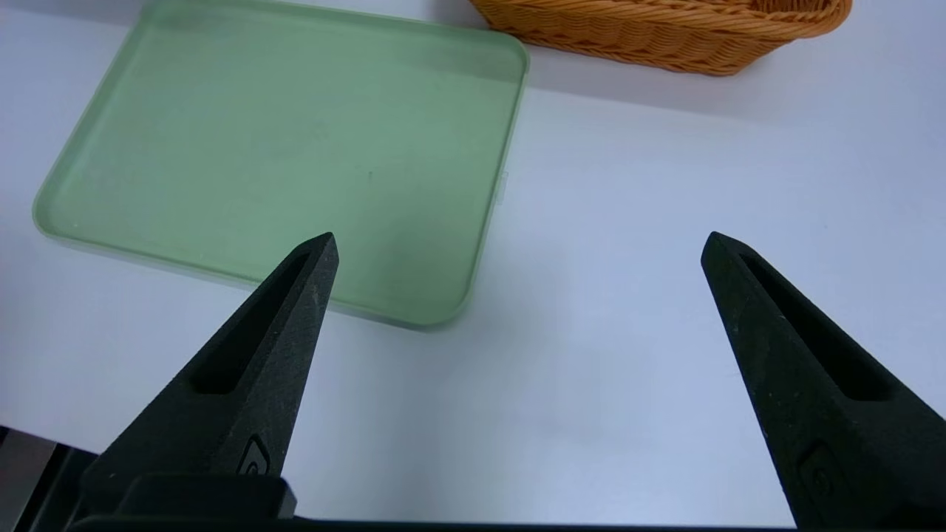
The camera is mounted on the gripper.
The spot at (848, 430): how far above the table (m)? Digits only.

0.272

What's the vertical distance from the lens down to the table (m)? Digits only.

0.348

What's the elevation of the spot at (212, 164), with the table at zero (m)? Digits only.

0.000

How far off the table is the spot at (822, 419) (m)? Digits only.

0.266

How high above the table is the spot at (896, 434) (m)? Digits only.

0.274

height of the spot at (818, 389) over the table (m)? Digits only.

0.267

